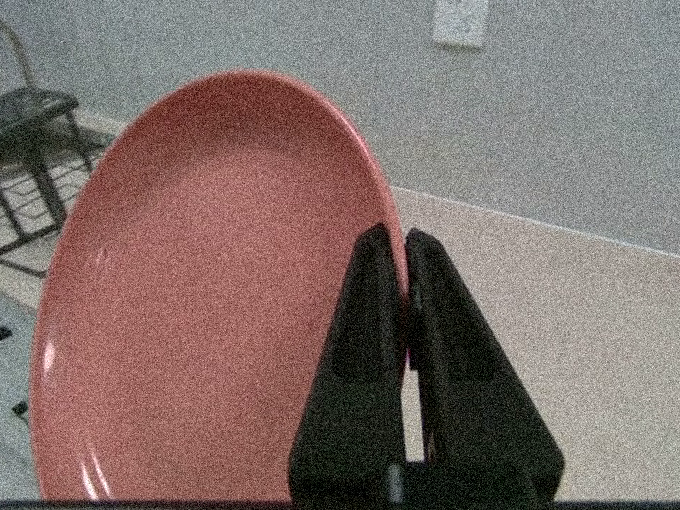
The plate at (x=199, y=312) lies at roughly 17.0cm from the camera.
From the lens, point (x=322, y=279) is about 14.3cm away.
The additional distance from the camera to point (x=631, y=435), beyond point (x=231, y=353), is 25.0cm.
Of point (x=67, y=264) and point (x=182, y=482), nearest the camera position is point (x=182, y=482).
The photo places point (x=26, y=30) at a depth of 135.2cm.
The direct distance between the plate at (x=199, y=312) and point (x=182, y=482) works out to 5.7cm.
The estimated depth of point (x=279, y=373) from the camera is 14.9cm.
